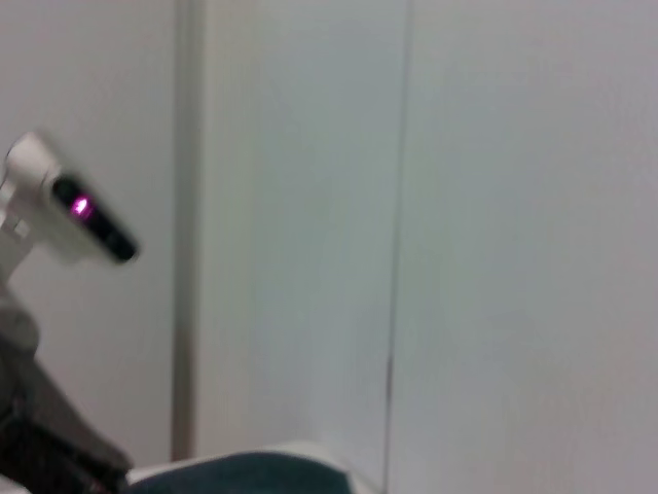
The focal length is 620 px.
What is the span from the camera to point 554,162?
420 millimetres

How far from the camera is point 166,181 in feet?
4.34

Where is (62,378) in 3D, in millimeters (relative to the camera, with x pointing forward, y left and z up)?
(1334, 581, -275)

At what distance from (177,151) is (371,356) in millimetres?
833

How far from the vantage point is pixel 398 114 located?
586 mm

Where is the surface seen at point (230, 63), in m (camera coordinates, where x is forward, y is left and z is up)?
(1.029, 0.173, 0.305)

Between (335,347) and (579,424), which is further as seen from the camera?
(335,347)

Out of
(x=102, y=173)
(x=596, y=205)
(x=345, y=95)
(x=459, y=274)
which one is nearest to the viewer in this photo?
(x=596, y=205)

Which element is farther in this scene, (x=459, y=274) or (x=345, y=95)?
(x=345, y=95)

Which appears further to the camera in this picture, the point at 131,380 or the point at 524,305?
the point at 131,380

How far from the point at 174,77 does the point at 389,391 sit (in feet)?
3.05

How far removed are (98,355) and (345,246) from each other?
866 millimetres

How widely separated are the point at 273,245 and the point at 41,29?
0.74 metres

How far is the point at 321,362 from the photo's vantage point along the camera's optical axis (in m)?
0.75

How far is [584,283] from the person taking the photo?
40.6 centimetres

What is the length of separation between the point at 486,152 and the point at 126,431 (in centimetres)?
116.9

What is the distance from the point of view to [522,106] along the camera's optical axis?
0.44 m

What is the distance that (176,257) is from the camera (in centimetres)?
134.4

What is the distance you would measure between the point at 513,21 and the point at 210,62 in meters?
0.79

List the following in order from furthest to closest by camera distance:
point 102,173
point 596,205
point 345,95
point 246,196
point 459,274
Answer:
point 102,173
point 246,196
point 345,95
point 459,274
point 596,205

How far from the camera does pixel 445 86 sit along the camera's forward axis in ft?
1.71

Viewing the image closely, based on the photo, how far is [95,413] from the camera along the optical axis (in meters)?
1.36

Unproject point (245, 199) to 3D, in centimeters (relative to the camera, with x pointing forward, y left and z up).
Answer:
(98.7, 14.4, 7.9)
